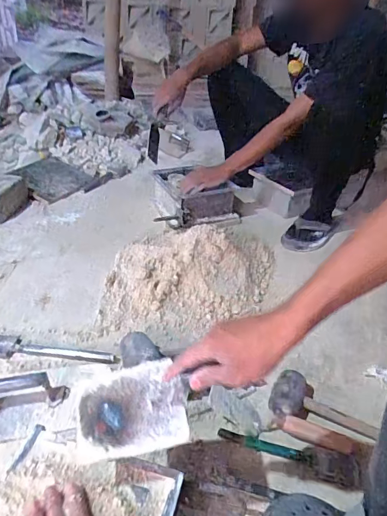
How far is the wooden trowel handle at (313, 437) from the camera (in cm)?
71.9
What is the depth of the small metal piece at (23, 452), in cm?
54.6
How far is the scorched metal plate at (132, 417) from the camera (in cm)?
50.6
